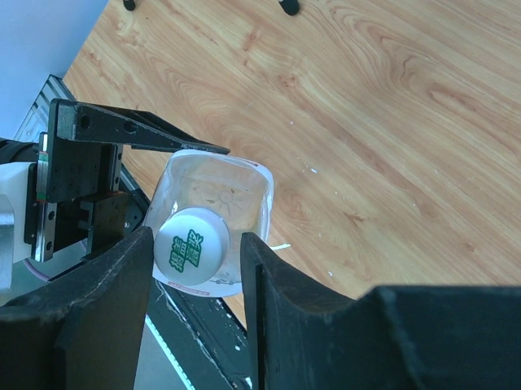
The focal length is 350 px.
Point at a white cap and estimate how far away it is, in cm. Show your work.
Pixel: (192, 236)
Endpoints: (163, 274), (220, 217)
Apparent size = sqrt((220 - 163)^2 + (274 - 217)^2) = 81 px
Real size: about 3.1 cm
Distance from the camera = focal length * real size / apparent size = 350 * 3.1 / 81 = 13.4 cm
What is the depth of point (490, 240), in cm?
33.5
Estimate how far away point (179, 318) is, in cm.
51.7
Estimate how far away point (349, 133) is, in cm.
41.2
